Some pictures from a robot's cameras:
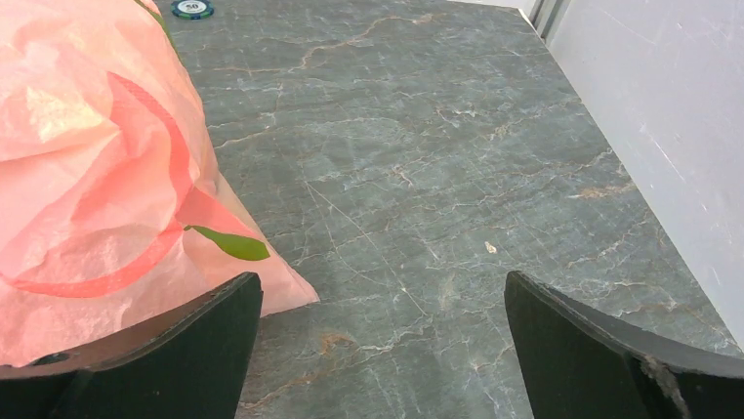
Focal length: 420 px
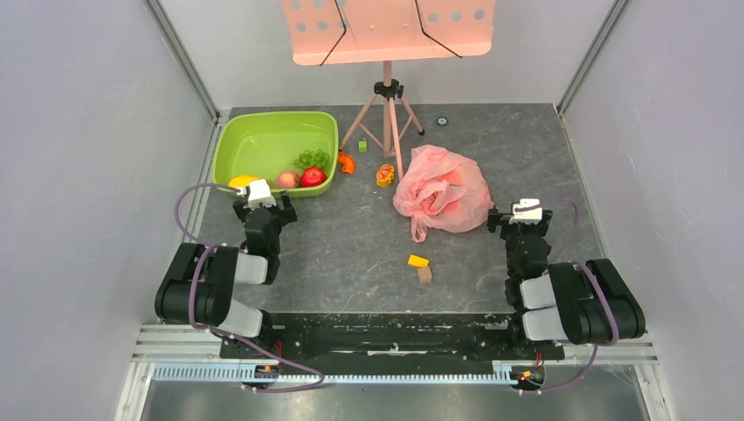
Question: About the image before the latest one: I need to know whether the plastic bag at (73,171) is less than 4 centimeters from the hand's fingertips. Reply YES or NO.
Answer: NO

